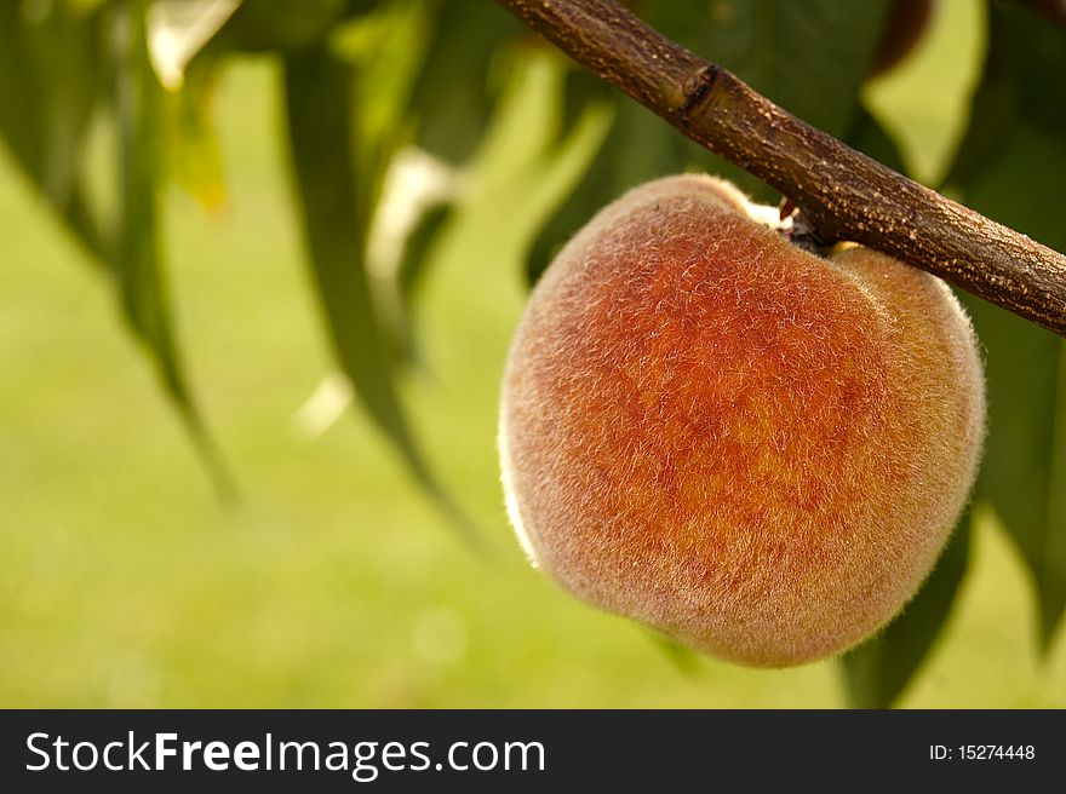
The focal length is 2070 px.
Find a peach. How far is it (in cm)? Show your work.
Location: (739, 426)
Edge pixels: (528, 310), (946, 539)
Apparent size = sqrt((946 - 528)^2 + (539 - 310)^2) = 477 px
Actual size: about 6.5 cm
Distance = focal length * actual size / apparent size = 2070 * 6.5 / 477 = 28.2 cm
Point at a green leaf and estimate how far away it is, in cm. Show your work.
Location: (347, 235)
Edge pixels: (307, 50), (466, 533)
Apparent size = sqrt((466 - 307)^2 + (533 - 50)^2) = 508 px
Actual size: about 10.8 cm
Distance = focal length * actual size / apparent size = 2070 * 10.8 / 508 = 44.0 cm
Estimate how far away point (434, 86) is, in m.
0.447
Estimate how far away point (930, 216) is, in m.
0.266
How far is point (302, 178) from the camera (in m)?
0.438
